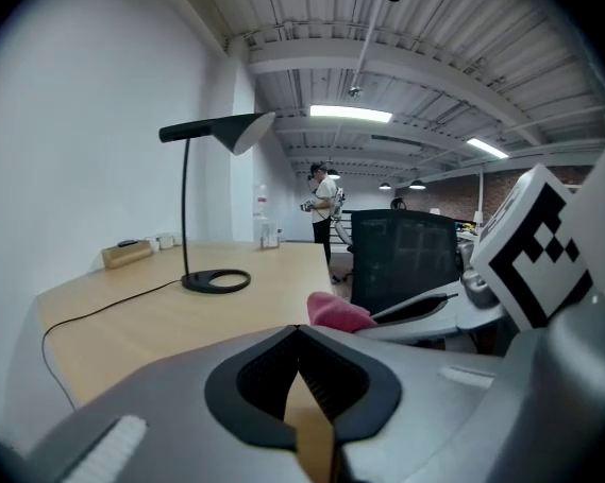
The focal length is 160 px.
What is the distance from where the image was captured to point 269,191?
3197 mm

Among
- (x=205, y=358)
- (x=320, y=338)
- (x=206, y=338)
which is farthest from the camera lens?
(x=206, y=338)

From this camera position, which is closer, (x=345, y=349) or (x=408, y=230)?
(x=345, y=349)

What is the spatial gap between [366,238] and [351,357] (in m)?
0.578

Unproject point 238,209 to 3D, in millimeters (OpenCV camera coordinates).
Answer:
(-604, -310, 1453)

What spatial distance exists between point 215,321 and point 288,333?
10.91 inches

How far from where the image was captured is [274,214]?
3631 millimetres

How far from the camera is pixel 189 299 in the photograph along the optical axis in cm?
34.2

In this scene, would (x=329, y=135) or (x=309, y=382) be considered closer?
(x=309, y=382)

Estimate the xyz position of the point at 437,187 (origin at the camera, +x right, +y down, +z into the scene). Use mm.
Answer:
(4338, -1792, 4247)

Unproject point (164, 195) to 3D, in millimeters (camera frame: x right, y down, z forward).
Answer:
(-935, -328, 868)

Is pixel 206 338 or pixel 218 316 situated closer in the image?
pixel 206 338

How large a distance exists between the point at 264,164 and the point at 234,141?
2.819 m

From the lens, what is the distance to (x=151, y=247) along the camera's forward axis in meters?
0.695

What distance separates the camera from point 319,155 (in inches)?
178.02

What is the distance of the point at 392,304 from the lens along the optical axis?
54.5 cm

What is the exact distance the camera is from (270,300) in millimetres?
376

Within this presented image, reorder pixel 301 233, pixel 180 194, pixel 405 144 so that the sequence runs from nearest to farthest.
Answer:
pixel 180 194 → pixel 405 144 → pixel 301 233

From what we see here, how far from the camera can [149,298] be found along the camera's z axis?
31.4cm

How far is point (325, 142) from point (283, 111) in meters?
1.748

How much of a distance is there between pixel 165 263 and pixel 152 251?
265mm

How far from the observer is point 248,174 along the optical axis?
1610 mm

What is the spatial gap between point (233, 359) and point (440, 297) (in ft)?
0.556
